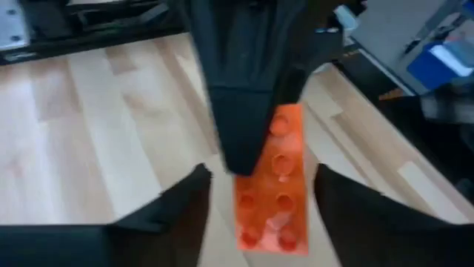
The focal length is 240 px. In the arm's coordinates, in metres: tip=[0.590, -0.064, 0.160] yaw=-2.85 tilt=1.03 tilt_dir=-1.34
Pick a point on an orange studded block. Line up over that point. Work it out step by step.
Orange studded block: pixel (275, 194)
Going straight down, the gripper lands at: (261, 177)
Offset right in the image ≈ 0.004 m
Offset up in the image ≈ -0.013 m
Image right, in the arm's axes = (cos(yaw), sin(yaw)) = (cos(-2.85), sin(-2.85)) = (-0.958, -0.287)
Image up, in the arm's axes = (-sin(yaw), cos(yaw)) = (0.287, -0.958)
Move = offset right × image right + offset up × image up = 0.004 × (-0.958, -0.287) + (-0.013) × (0.287, -0.958) = (-0.008, 0.011) m
Goal = tip + move = (0.590, -0.064) + (-0.008, 0.011) = (0.582, -0.053) m
Distance to move = √((-0.008)² + 0.011²) = 0.014 m
Lined up before the move (within 0.02 m)? 0.014 < 0.02, so yes
